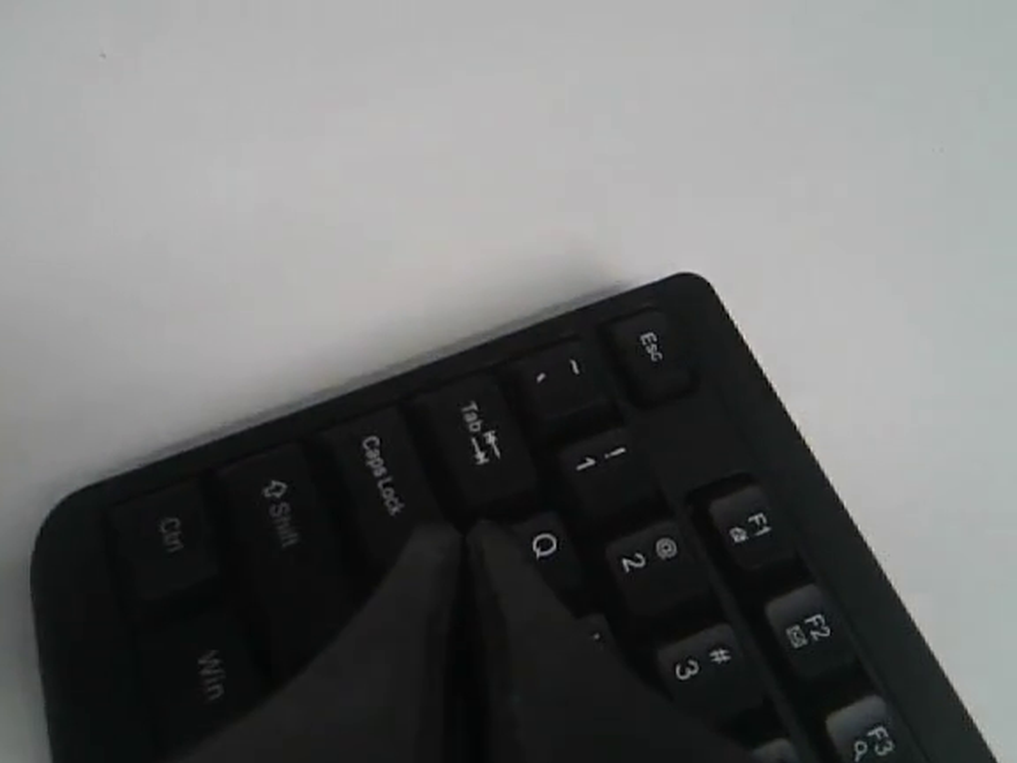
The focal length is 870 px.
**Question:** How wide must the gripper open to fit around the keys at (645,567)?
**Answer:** Approx. 14 mm.

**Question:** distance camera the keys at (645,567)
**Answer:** Approx. 151 mm.

